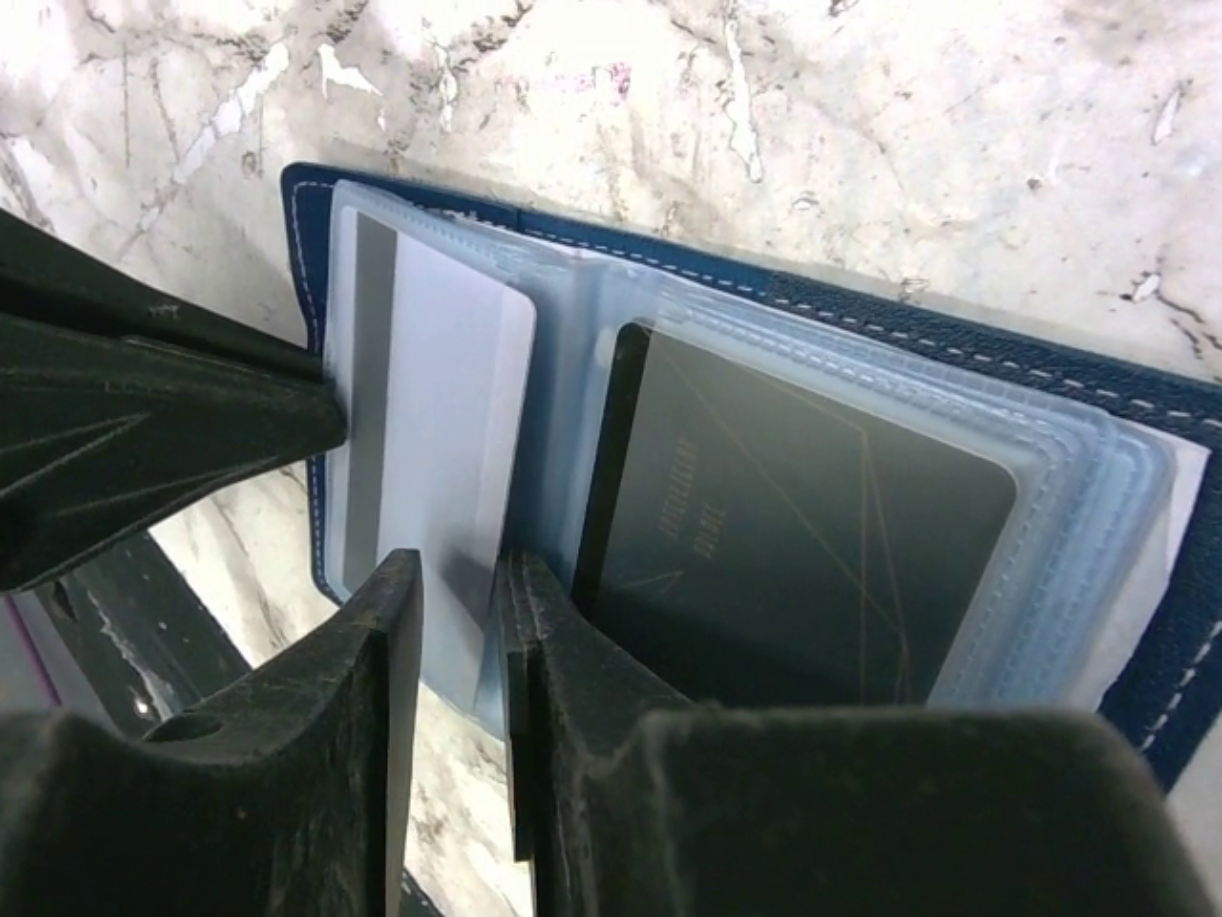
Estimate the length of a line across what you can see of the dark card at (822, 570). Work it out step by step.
Real size ~ 5.4 cm
Endpoints: (597, 483), (960, 624)
Size in pixels = sqrt((960 - 597)**2 + (624 - 483)**2) = 389 px
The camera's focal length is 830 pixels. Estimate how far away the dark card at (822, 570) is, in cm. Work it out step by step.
Distance from the camera = focal length * real size / size in pixels = 830 * 5.4 / 389 = 11.5 cm
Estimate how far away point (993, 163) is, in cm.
8.8
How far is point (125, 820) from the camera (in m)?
0.03
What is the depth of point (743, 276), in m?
0.11
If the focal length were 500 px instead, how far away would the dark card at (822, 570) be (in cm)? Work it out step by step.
Distance from the camera = focal length * real size / size in pixels = 500 * 5.4 / 389 = 6.9 cm
